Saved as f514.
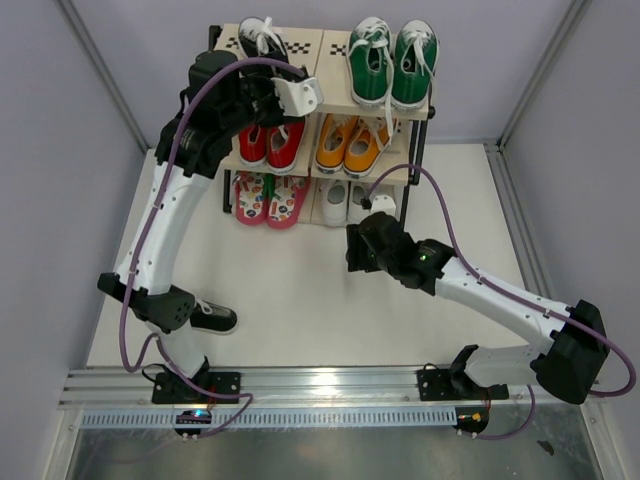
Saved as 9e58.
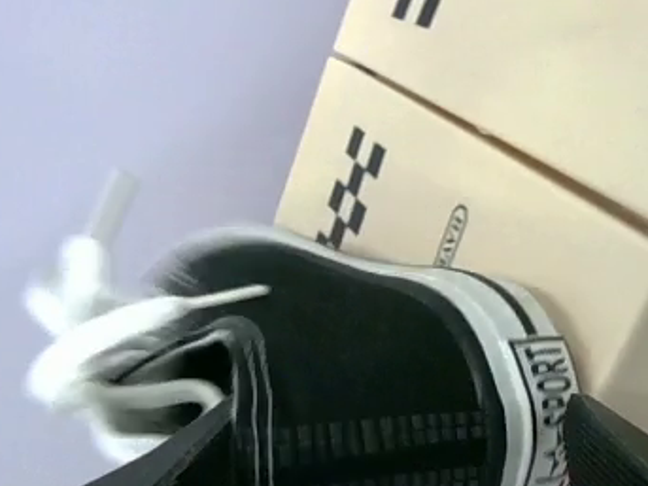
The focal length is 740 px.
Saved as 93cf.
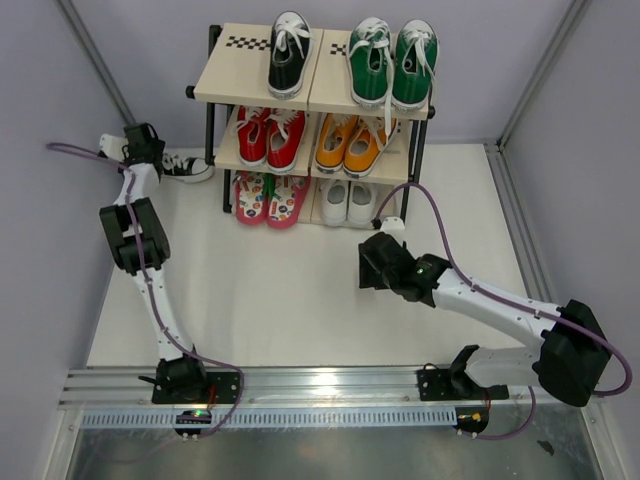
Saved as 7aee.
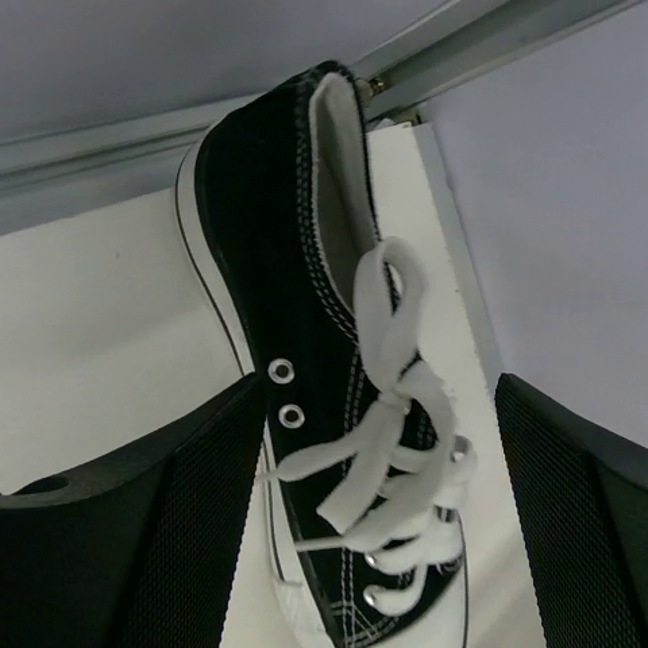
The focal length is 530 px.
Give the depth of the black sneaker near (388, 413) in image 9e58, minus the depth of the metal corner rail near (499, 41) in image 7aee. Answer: -8.7 cm
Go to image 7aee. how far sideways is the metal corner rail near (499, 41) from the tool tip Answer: right by 5.1 cm
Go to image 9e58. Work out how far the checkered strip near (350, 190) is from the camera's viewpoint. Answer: 30.9 cm
